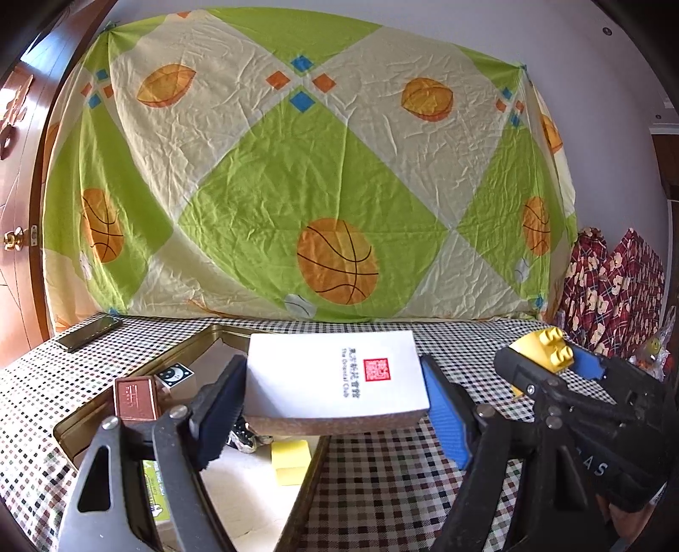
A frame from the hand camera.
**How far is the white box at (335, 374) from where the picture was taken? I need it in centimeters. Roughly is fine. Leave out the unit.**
10

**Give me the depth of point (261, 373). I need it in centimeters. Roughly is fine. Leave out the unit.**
10

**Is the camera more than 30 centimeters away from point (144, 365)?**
No.

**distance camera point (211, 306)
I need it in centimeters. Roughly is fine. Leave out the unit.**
48

